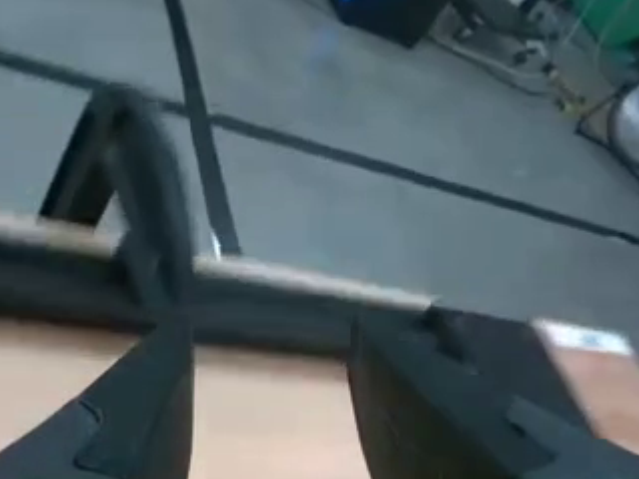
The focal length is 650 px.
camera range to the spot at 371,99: 265 centimetres
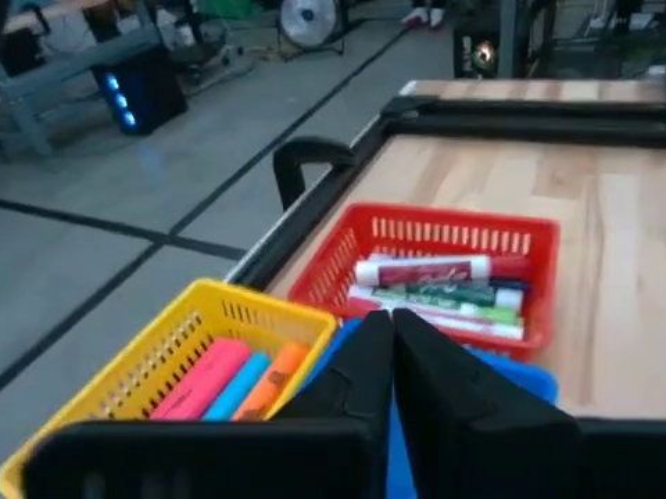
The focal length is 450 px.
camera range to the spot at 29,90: 275 centimetres
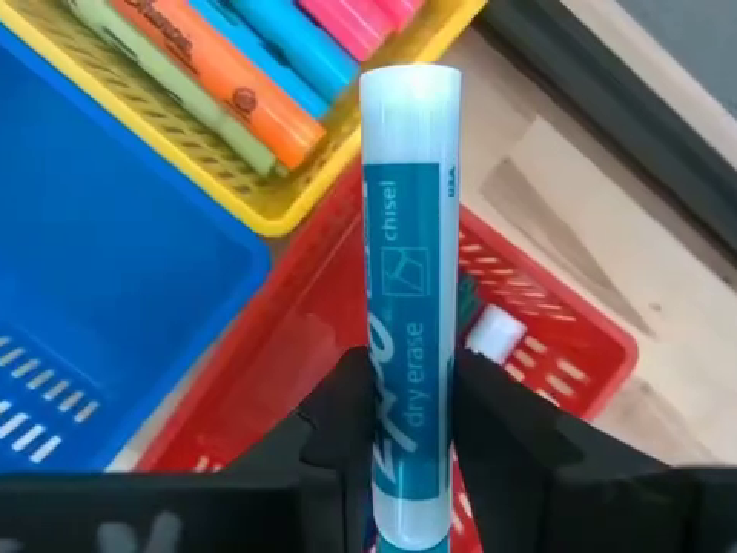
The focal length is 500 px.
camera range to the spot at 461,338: 21 centimetres
